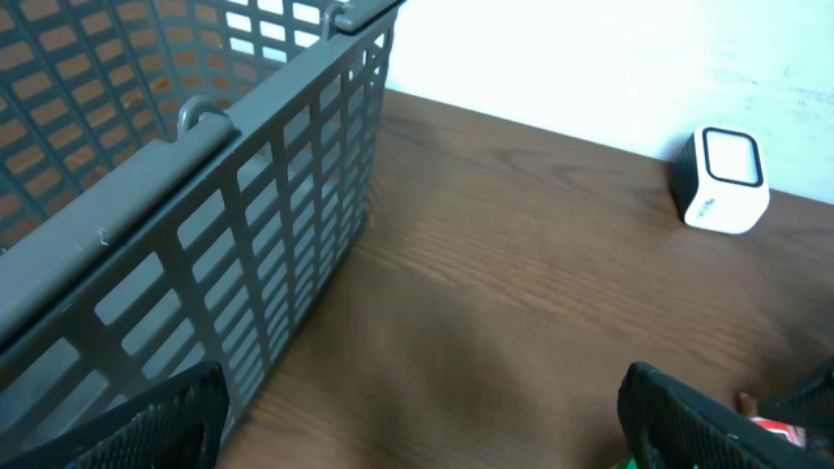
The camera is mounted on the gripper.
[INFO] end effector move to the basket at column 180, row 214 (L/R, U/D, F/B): left by 7.4 cm, up by 2.1 cm, forward by 4.9 cm
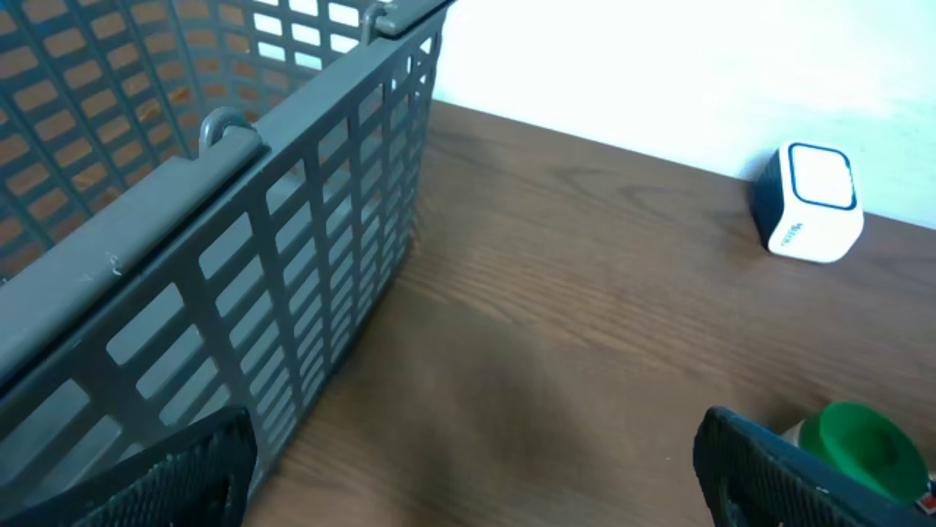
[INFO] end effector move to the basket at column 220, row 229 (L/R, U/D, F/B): left by 7.3 cm, up by 2.1 cm, forward by 5.7 cm
